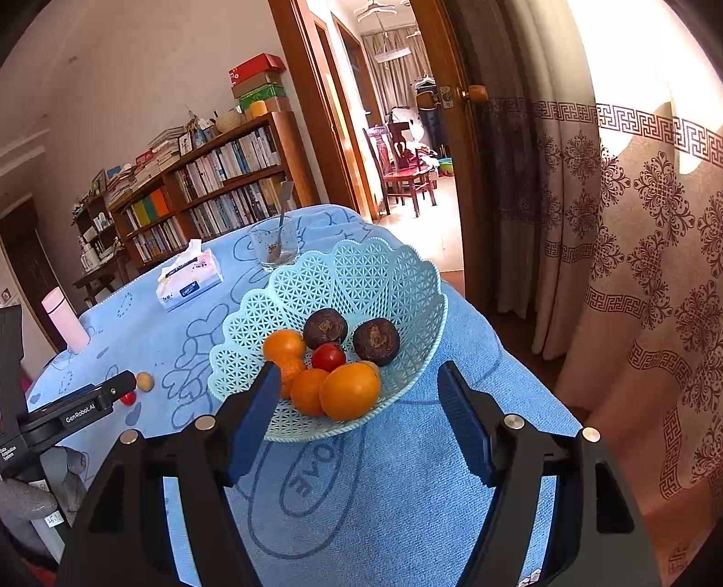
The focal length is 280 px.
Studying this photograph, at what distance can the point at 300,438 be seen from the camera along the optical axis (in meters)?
0.150

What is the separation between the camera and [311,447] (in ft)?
0.624

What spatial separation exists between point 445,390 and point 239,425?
0.248ft

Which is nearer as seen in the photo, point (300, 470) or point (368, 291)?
point (300, 470)

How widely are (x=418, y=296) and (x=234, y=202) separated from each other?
144.2cm

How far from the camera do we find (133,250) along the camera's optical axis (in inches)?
66.61

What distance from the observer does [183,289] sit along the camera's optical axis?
42.4cm

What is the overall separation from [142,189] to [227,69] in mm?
935

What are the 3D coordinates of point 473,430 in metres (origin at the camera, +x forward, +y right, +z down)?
(0.075, 0.035, 0.042)

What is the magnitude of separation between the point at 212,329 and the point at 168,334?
0.099 m

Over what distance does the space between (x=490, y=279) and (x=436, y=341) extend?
99.2 cm

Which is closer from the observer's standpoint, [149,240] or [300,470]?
[300,470]

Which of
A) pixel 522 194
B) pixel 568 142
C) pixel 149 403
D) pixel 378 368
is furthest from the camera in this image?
pixel 522 194

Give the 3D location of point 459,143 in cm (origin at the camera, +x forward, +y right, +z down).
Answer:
(57.8, 23.5, -35.5)

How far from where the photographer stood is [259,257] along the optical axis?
433 mm

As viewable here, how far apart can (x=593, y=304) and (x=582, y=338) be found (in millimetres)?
108

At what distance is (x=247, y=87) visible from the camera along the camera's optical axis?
1.011 m

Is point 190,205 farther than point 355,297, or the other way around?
point 190,205

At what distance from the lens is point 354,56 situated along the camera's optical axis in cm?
313.9

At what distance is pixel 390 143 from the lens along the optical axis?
8.965ft

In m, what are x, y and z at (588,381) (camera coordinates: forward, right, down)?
(0.581, 0.642, 0.247)

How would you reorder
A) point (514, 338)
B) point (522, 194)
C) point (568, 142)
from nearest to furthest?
point (568, 142), point (522, 194), point (514, 338)

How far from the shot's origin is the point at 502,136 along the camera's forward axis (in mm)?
757
